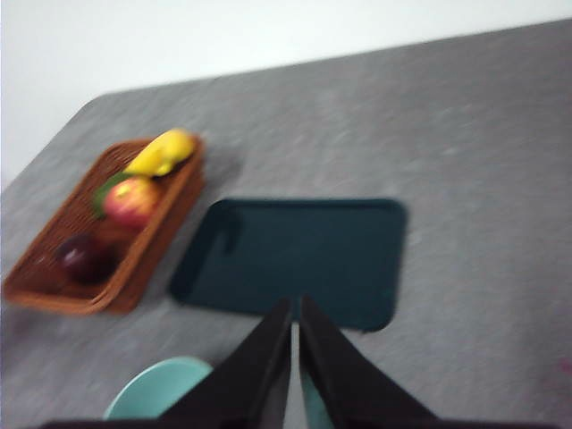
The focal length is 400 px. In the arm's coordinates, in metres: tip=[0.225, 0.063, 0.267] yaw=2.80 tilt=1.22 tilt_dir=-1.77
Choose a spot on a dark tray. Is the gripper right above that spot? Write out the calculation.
Dark tray: pixel (295, 255)
Spot straight below the gripper: below the picture
Gap right in the picture: about -0.083 m
Gap up in the picture: about 0.235 m
Picture right, in the arm's axes = (cos(yaw), sin(yaw)) = (cos(2.80), sin(2.80)) = (-0.942, 0.335)
Picture up, in the arm's axes = (-sin(yaw), cos(yaw)) = (-0.335, -0.942)
Move = gap right * picture right + gap up * picture up = -0.083 * (-0.942, 0.335) + 0.235 * (-0.335, -0.942) = (-0.001, -0.249) m
Goal = tip + move = (0.225, 0.063) + (-0.001, -0.249) = (0.224, -0.186) m
Length of the move = sqrt((-0.001)^2 + (-0.249)^2) = 0.249 m
Lined up (within 0.02 m)? 0.249 >= 0.02, so no
